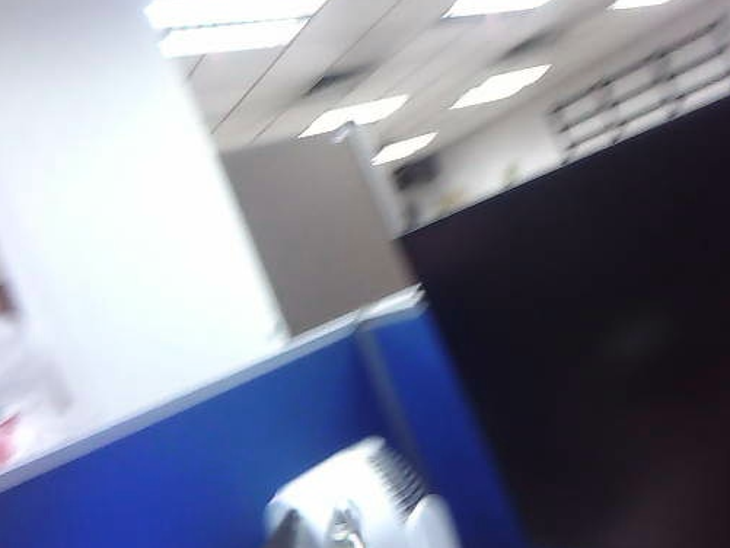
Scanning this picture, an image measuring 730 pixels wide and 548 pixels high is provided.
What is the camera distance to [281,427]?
0.979 metres

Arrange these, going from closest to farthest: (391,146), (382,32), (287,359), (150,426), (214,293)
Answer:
(150,426), (287,359), (214,293), (382,32), (391,146)

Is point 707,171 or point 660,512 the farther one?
point 660,512

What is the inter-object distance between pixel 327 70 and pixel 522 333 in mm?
5103

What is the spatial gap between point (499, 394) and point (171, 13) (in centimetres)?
384.9

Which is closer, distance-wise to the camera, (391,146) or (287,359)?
(287,359)

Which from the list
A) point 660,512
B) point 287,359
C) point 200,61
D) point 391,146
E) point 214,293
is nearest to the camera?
point 660,512

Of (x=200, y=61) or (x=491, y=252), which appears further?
(x=200, y=61)

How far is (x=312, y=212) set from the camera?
238.1cm

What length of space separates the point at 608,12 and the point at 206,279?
5523 millimetres

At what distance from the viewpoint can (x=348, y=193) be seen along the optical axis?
247.1 cm

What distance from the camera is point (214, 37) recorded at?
4.285 m

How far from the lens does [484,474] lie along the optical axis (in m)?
0.954

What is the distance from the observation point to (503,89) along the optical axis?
6.573 metres

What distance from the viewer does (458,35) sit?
5.592 m

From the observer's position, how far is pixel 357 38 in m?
5.020

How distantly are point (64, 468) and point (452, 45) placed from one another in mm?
5512

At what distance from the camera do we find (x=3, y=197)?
1.800 meters

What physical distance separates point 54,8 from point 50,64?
183 mm

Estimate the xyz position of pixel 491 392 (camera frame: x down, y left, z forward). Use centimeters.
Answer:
(11.6, -12.4, 64.6)

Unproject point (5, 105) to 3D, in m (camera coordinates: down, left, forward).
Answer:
(-0.465, 0.992, 1.849)

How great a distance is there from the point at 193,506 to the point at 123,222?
1.280 meters

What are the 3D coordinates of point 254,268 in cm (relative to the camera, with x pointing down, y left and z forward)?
(-1.7, 36.5, 218.8)
